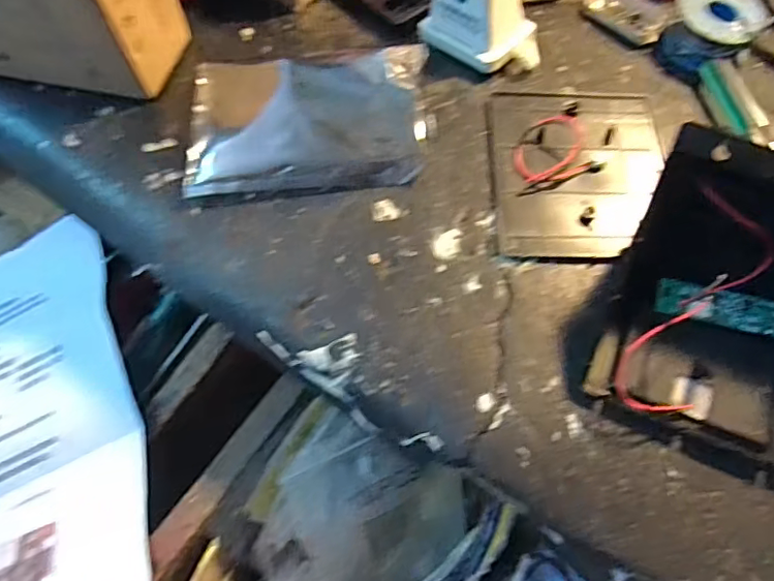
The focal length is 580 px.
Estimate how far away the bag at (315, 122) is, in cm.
31.9
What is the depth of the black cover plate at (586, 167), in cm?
31.2
